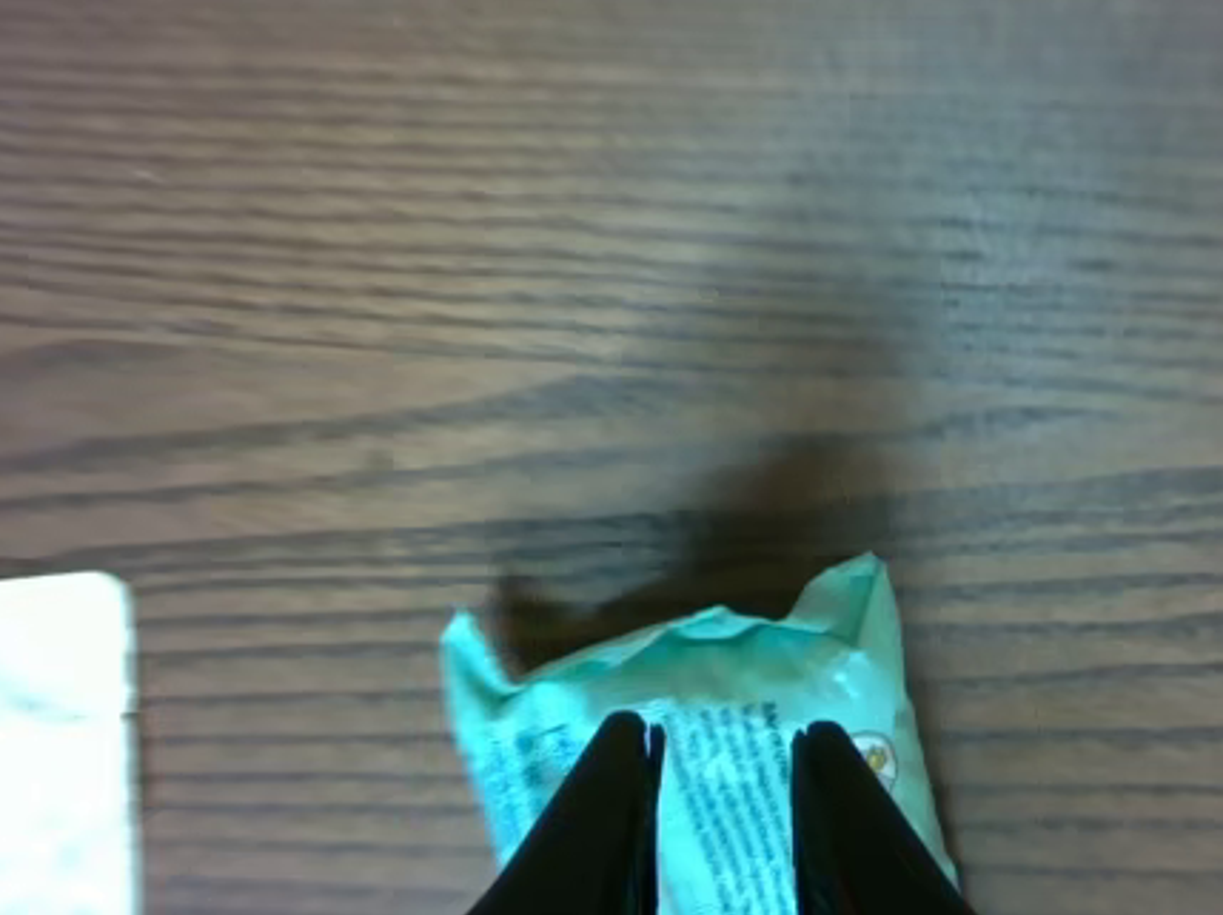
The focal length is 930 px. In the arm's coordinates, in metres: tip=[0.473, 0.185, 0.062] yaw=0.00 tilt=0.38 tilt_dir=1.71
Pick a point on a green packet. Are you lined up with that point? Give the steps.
Green packet: at (722, 674)
Going straight down, the gripper lands at: (764, 662)
Offset right in the picture ≈ -0.006 m
Offset up in the picture ≈ -0.002 m
Picture right, in the arm's axes = (cos(yaw), sin(yaw)) = (cos(0.00), sin(0.00)) = (1.000, 0.000)
Picture up, in the arm's axes = (-sin(yaw), cos(yaw)) = (0.000, 1.000)
Move = offset right × picture right + offset up × picture up = -0.006 × (1.000, 0.000) + (-0.002) × (0.000, 1.000) = (-0.006, -0.002) m
New position = tip + move = (0.473, 0.185) + (-0.006, -0.002) = (0.467, 0.183) m
Distance to move = √((-0.006)² + (-0.002)²) = 0.006 m
Lined up (within 0.02 m)? 0.006 < 0.02, so yes
